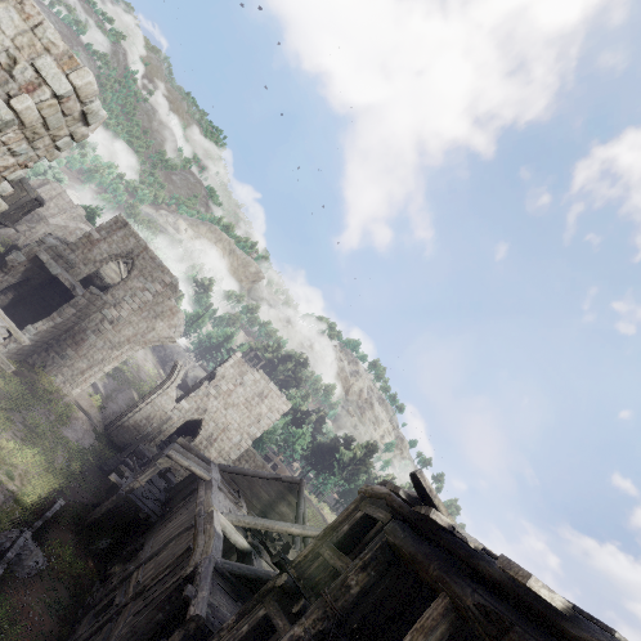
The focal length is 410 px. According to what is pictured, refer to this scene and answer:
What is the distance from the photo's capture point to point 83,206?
246 feet

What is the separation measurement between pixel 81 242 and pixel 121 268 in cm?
1154

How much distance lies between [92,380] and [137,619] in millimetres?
22093

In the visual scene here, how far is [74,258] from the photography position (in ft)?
98.9

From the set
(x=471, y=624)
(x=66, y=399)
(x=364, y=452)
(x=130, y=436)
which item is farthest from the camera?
(x=364, y=452)

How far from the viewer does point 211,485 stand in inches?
757

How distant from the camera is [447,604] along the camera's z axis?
5.56m

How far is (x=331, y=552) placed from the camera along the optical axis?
8.71 meters

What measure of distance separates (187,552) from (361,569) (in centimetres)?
819

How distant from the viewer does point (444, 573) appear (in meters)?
5.95

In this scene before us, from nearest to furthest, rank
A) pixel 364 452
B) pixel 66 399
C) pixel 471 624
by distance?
1. pixel 471 624
2. pixel 66 399
3. pixel 364 452

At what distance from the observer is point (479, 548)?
221 inches

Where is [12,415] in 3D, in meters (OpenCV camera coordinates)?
(-15.31, 4.84, 21.77)

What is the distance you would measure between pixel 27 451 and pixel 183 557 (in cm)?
1111

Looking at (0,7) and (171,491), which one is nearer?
(0,7)

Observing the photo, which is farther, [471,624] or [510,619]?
[471,624]

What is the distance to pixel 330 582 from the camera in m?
8.06

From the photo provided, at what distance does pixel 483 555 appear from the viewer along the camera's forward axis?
5636 mm

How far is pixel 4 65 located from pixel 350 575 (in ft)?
36.8

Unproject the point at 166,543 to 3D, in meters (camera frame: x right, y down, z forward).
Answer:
(-5.65, 8.33, 15.30)

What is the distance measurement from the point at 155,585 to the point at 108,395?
26.5m

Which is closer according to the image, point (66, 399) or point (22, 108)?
point (22, 108)

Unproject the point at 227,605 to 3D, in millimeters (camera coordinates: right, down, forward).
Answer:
(-2430, 7540, 10624)
